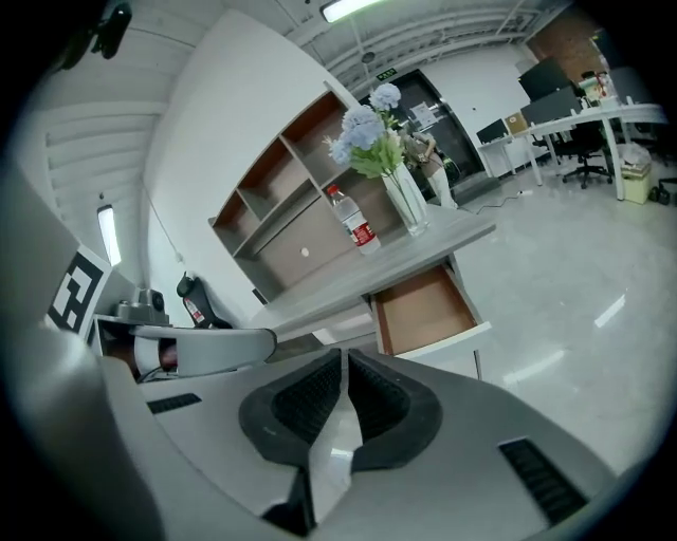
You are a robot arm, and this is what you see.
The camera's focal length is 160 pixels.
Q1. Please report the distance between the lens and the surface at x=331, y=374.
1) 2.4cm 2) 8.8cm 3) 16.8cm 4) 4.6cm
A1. 2)

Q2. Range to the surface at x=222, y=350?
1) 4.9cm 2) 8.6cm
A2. 2)

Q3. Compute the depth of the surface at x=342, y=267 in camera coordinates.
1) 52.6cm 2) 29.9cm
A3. 1)

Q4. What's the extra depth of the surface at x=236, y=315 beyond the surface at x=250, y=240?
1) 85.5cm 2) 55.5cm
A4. 2)

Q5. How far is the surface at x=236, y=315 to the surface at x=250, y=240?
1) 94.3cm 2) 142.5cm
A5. 1)

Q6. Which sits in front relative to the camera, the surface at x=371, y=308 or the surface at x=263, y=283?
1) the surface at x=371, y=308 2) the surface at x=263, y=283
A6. 1)

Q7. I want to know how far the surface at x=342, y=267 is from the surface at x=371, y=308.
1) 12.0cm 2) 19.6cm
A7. 2)

